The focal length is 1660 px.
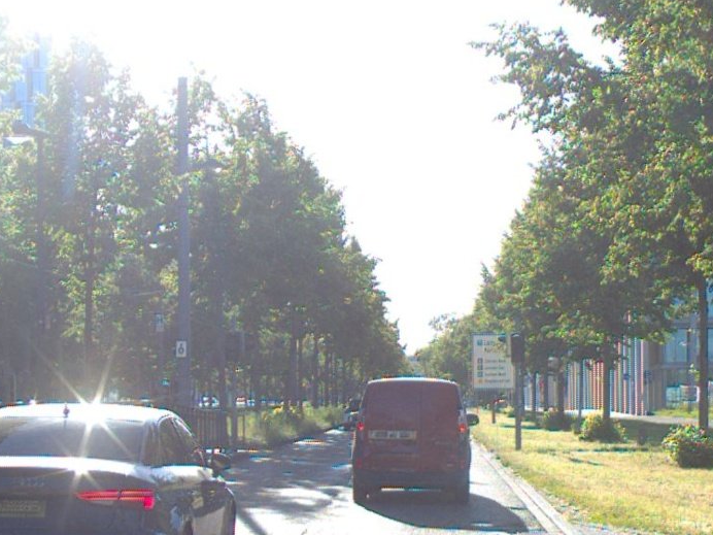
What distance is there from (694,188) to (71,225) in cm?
1112

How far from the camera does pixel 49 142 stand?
90.5ft

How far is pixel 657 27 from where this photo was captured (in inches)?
708

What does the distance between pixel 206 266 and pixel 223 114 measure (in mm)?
4156

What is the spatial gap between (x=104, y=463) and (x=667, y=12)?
1054 centimetres

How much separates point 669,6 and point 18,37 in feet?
23.5

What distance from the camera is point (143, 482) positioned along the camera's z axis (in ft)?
33.7

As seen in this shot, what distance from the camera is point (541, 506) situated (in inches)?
976

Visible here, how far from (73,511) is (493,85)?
19987 mm

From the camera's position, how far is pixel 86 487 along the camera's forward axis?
9.89m

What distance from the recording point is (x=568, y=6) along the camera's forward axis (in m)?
18.3

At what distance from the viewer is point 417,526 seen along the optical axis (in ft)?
68.9

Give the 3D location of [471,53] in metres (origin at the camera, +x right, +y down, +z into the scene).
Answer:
(1.98, -3.50, 28.72)

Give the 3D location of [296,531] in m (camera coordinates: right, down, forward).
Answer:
(-0.73, 3.02, 20.00)

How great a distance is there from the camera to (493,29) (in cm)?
2851

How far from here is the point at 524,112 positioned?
28.1 meters

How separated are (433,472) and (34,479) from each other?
46.6 ft

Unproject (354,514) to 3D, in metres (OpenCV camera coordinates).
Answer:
(-0.02, 3.24, 22.80)
